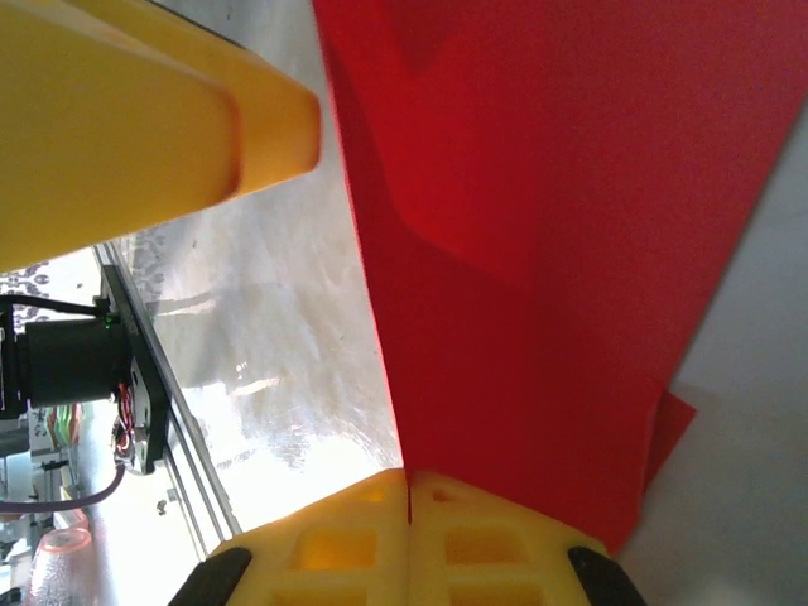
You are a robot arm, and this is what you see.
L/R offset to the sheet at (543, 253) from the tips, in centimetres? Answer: From here, 2.5 cm to the right.
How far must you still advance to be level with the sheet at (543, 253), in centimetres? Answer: Close to 1.7 cm.
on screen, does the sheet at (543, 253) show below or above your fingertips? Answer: The sheet at (543, 253) appears above the fingertips in the picture.
